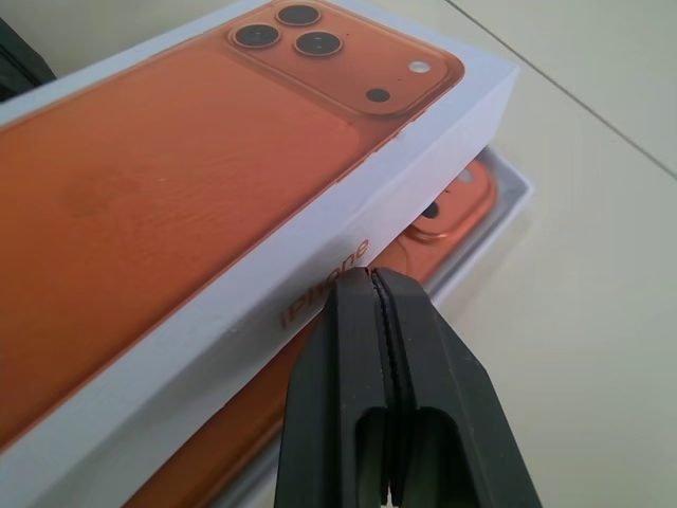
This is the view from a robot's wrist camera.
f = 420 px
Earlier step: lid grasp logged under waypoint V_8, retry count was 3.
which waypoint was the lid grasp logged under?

waypoint V_8

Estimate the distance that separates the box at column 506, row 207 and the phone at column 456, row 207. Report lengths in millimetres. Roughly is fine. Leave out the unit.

23

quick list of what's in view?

iPhone box lid, box base, orange phone, gripper jaws, pale surface

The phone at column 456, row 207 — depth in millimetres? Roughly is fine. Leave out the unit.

127

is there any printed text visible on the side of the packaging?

yes, there is

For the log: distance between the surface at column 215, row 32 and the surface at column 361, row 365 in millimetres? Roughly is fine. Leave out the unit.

118

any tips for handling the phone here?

Grip it gently by the edges and keep the jaws off the camera lenses.

